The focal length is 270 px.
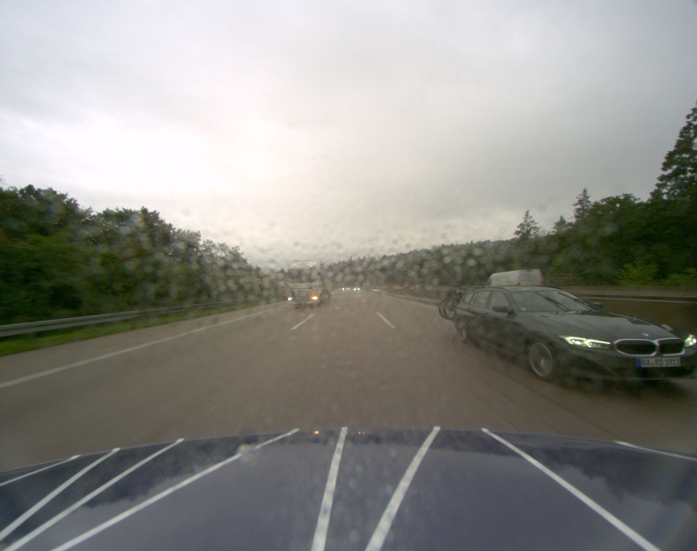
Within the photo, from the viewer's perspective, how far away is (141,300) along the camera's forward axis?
16878 millimetres

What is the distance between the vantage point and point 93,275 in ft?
45.4

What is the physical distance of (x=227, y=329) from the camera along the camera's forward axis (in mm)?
11486

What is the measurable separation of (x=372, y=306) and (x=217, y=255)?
63.9m

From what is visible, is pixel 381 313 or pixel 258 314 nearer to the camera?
pixel 381 313

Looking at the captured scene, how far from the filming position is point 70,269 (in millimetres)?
13237

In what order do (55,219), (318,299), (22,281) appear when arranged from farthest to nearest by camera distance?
1. (55,219)
2. (318,299)
3. (22,281)

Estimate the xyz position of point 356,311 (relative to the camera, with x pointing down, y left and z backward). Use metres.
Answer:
(2.39, -0.44, -17.50)

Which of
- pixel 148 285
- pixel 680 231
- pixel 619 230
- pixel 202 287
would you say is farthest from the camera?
pixel 680 231

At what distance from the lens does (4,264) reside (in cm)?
1060

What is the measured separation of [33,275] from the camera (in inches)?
447

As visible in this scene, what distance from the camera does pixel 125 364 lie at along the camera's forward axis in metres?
6.23

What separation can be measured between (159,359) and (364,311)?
12.2 m

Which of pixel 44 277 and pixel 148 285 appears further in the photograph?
pixel 148 285

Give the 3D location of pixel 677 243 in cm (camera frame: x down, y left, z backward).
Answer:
(-672, -7058, -6031)

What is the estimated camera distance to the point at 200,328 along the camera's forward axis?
39.5 ft

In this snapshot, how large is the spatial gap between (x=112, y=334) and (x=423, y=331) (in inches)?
463

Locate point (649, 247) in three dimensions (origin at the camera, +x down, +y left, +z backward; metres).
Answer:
(-5.82, -63.28, -58.95)

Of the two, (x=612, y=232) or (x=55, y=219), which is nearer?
(x=55, y=219)

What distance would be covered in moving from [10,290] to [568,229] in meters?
92.8

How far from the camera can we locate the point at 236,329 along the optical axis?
1144 centimetres

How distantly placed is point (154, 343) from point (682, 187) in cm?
7216

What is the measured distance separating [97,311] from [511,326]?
60.1 feet
